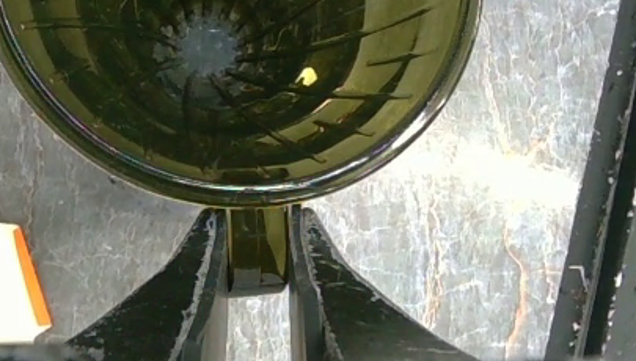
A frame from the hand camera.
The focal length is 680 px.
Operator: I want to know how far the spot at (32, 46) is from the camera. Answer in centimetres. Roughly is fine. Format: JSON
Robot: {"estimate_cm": 13}
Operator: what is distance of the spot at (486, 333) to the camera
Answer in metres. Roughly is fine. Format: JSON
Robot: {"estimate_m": 0.33}
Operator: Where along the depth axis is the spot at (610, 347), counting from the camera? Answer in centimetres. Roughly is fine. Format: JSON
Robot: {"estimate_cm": 34}
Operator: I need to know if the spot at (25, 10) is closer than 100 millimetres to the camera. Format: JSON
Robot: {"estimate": false}
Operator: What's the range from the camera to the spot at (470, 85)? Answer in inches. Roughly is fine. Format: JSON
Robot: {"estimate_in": 13}
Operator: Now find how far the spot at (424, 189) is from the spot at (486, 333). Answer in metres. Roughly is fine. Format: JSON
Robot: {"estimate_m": 0.07}
